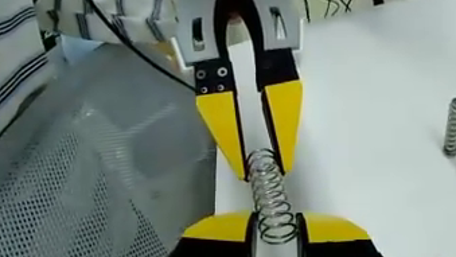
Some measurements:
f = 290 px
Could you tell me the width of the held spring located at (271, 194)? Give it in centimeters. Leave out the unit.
1.5
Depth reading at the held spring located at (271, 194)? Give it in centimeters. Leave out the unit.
12.6
